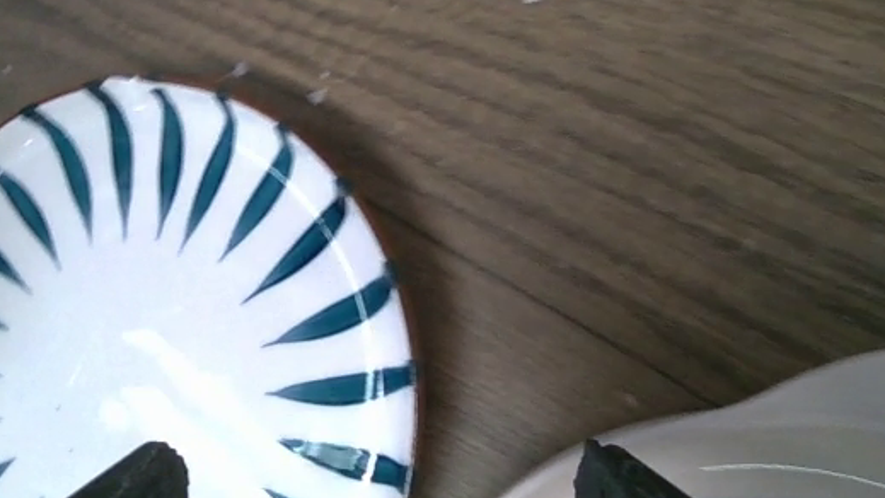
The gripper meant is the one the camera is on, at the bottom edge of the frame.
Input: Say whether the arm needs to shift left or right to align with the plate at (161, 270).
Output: left
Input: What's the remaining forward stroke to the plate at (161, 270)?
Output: approx. 12.4 centimeters
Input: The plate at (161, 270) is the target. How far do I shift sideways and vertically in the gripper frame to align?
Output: left 7.3 centimeters, then down 3.0 centimeters
